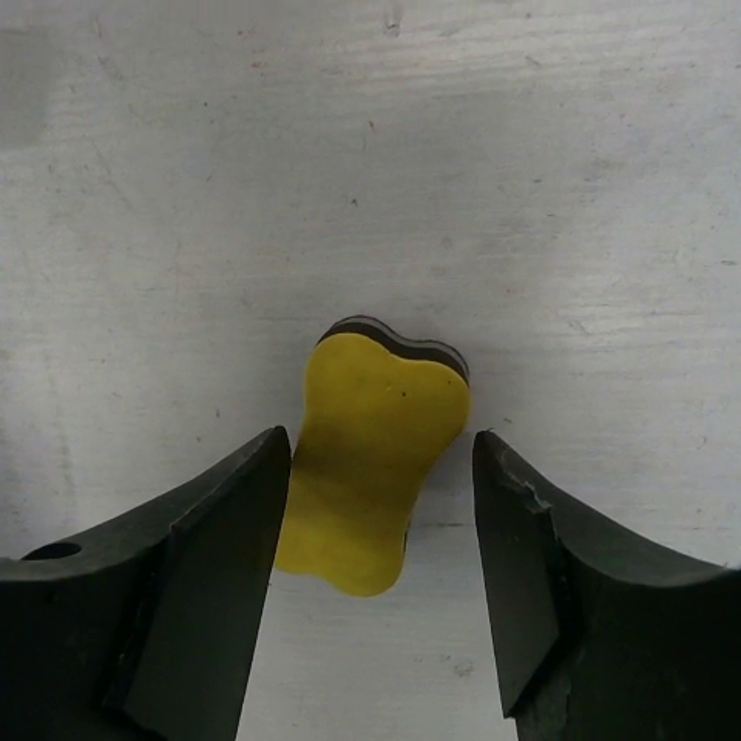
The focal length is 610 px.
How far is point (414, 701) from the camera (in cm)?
20.3
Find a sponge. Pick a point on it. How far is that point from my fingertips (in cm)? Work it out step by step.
Where the fingertips would meet: pixel (379, 447), depth: about 14.9 cm
Sponge: pixel (366, 471), depth: about 14.2 cm
Ahead = object depth - fingertip depth = 14.2 - 14.9 = -0.7 cm
Right of the fingertips: about -0.3 cm
Down from the fingertips: about 0.5 cm
Distance = sqrt(ahead^2 + right^2 + down^2) = sqrt((-0.7)^2 + (-0.3)^2 + 0.5^2) = 0.9 cm
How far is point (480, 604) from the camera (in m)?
0.185
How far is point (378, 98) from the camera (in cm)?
13.5
